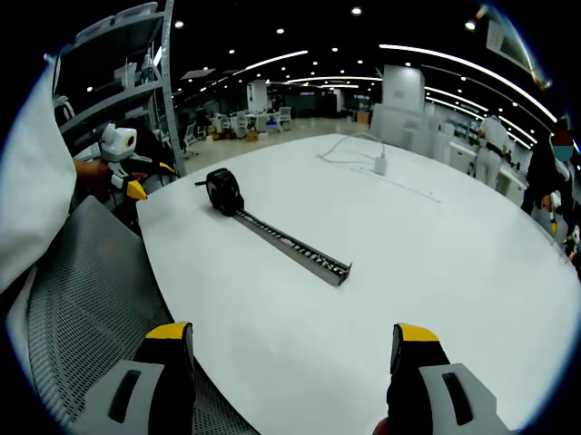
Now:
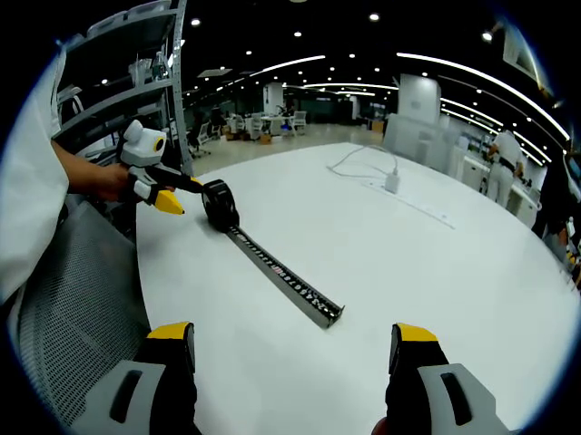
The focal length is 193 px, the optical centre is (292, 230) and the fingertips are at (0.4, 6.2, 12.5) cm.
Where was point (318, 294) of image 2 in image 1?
[326, 257]
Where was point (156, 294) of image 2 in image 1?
[169, 275]
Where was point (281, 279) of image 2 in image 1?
[291, 248]
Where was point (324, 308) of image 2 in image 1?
[334, 268]
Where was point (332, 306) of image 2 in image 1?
[340, 266]
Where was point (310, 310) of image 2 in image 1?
[320, 271]
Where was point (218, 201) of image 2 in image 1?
[224, 187]
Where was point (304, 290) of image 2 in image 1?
[313, 255]
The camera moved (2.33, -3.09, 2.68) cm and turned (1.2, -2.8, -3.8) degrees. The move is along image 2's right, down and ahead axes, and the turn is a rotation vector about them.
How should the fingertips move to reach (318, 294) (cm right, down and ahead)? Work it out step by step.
In image 1: (326, 257)
Lens distortion: too large to triangulate
Depth ≈ 21.4 cm
Right of the camera ≈ 3.0 cm
Down from the camera ≈ 7.5 cm
From the fingertips = (right, down, depth) - fingertips = (3.0, 7.5, 21.4) - (0.4, 6.2, 12.5) = (2.6, 1.3, 8.9) cm
Between the fingers? no
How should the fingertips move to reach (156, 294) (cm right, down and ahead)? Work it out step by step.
In image 1: (169, 275)
Lens distortion: too large to triangulate
Depth ≈ 21.2 cm
Right of the camera ≈ -19.1 cm
Down from the camera ≈ 9.1 cm
From the fingertips = (right, down, depth) - fingertips = (-19.1, 9.1, 21.2) - (0.4, 6.2, 12.5) = (-19.5, 2.9, 8.7) cm
Between the fingers? no
